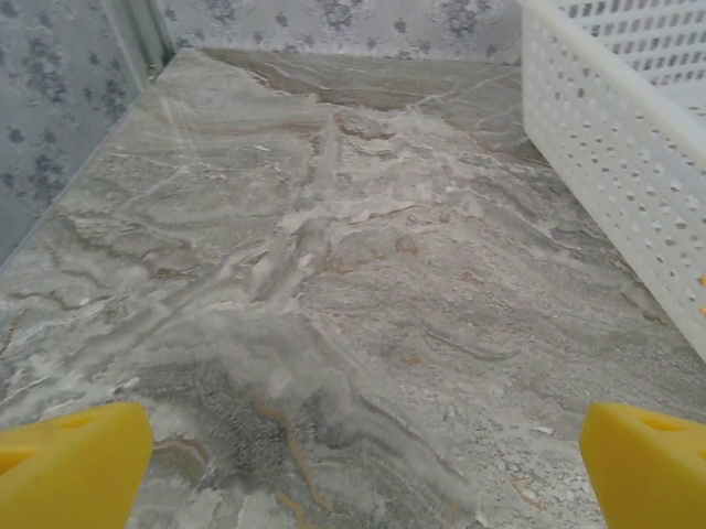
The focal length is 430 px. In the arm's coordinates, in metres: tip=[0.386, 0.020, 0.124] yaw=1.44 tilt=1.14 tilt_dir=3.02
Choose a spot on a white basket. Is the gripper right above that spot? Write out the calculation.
White basket: pixel (613, 68)
Going straight down, the gripper lands at: (365, 517)
Error right in the image ~ 0.104 m
Error up in the image ~ 0.149 m
Image right, in the arm's axes = (cos(yaw), sin(yaw)) = (cos(1.44), sin(1.44)) = (0.130, 0.991)
Image up, in the arm's axes = (-sin(yaw), cos(yaw)) = (-0.991, 0.130)
Move = error right * image right + error up * image up = 0.104 * (0.130, 0.991) + 0.149 * (-0.991, 0.130) = (-0.134, 0.122) m
New position = tip + move = (0.386, 0.020) + (-0.134, 0.122) = (0.252, 0.142) m
Distance to move = sqrt((-0.134)**2 + 0.122**2) = 0.181 m
Lined up (within 0.02 m)? 0.181 >= 0.02, so no
